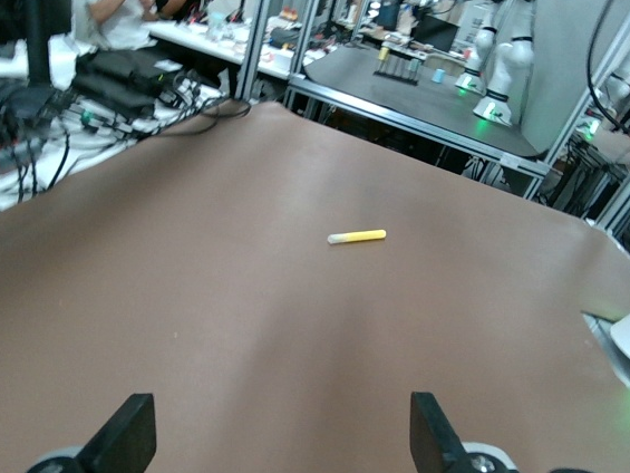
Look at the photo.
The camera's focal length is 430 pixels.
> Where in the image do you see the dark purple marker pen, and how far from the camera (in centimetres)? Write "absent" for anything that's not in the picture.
absent
> Point 506,314 — depth? Answer in a sentence.
The camera is separated from point 506,314 by 74.8 cm.
> Calculate the distance from point 509,84 to the yellow pen seen at 357,235. Answer in a sentence. Write "absent" for anything that's not in the picture.
Taking depth into account, point 509,84 and the yellow pen seen at 357,235 are 204.5 cm apart.
> What's the z-distance of point 149,81 from the camera? Answer in a sentence.
Seen from the camera, point 149,81 lies at a depth of 108.5 cm.
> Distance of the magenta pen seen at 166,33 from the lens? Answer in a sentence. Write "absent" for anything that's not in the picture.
absent
> Can you see the brown table? True or false?
True.
